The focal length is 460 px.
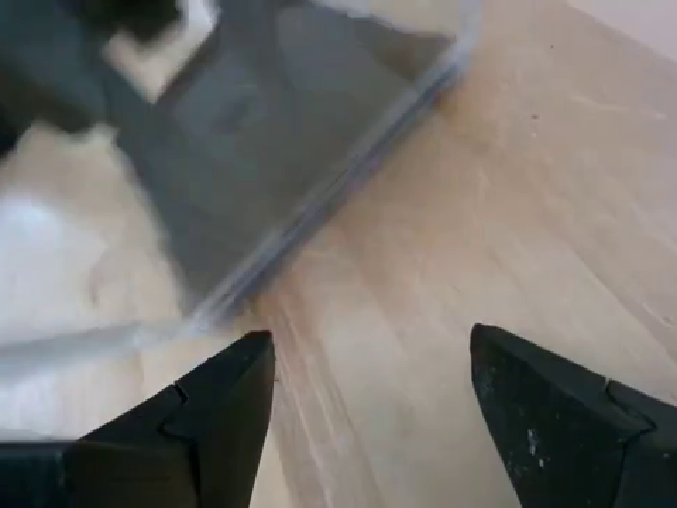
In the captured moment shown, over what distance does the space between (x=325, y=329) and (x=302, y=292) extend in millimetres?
15

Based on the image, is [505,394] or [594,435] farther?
[505,394]

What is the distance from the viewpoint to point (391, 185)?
0.132m

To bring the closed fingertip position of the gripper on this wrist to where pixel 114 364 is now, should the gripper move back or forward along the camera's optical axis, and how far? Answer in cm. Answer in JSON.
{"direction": "forward", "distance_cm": 5.4}

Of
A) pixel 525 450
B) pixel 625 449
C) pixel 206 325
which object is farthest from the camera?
pixel 206 325

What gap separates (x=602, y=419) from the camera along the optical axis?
0.063m

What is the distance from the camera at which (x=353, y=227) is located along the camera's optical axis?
0.133 m

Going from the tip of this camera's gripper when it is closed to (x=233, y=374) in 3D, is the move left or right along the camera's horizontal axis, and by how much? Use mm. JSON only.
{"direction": "left", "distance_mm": 26}

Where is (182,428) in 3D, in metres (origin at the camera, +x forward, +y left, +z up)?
(0.060, 0.021, -0.023)

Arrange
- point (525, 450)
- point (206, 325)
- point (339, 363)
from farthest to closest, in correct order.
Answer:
point (206, 325)
point (339, 363)
point (525, 450)

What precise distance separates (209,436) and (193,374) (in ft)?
0.056

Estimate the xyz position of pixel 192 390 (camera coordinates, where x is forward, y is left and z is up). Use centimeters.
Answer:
(7.2, 2.3, -2.2)

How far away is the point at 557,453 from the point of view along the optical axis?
0.073m

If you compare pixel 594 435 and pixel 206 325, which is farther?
pixel 206 325

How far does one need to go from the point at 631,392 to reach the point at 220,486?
0.212 feet

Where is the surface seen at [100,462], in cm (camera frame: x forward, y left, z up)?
(3.9, 2.1, -1.8)

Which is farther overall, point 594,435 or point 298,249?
point 298,249

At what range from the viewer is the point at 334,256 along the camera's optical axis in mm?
132

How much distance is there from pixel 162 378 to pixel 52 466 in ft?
0.411

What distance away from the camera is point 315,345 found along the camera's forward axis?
0.411 feet

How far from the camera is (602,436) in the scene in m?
0.063

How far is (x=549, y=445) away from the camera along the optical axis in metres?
0.076

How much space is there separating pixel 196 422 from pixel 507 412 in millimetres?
60

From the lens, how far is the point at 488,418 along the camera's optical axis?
0.097 metres

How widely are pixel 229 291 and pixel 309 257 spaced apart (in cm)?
3.2

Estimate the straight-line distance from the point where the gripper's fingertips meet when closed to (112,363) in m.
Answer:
0.108

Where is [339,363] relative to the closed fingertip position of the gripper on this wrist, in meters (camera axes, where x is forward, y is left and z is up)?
(0.010, 0.007, -0.008)
